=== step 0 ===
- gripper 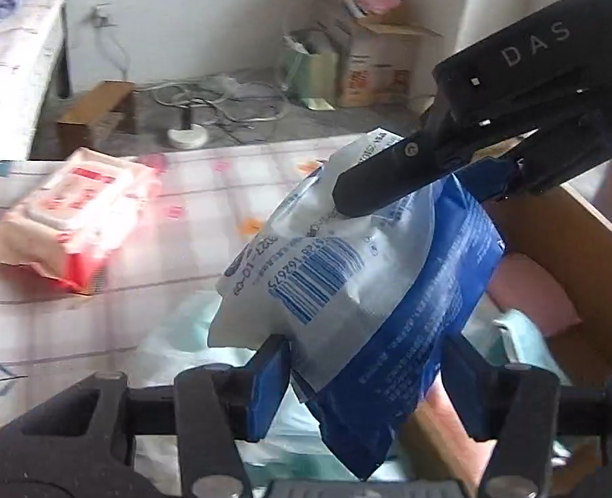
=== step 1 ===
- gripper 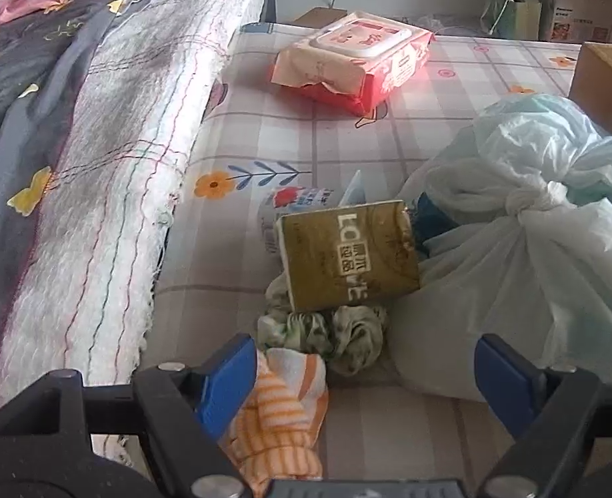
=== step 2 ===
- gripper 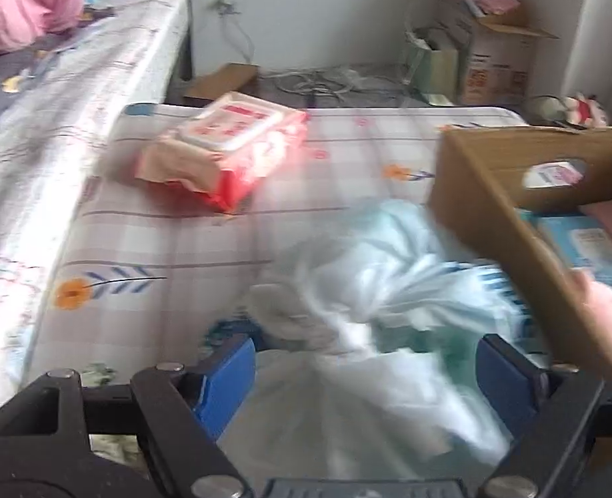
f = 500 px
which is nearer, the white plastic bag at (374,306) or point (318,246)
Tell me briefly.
The white plastic bag at (374,306) is nearer.
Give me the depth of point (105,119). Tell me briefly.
Estimated at 58.7cm.
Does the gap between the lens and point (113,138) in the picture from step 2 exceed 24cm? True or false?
true
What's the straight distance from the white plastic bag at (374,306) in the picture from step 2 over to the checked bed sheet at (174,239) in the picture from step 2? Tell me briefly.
That's roughly 25.8cm.
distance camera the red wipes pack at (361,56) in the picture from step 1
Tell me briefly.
47.5cm from the camera.
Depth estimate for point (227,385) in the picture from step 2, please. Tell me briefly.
Maybe 11.6cm.
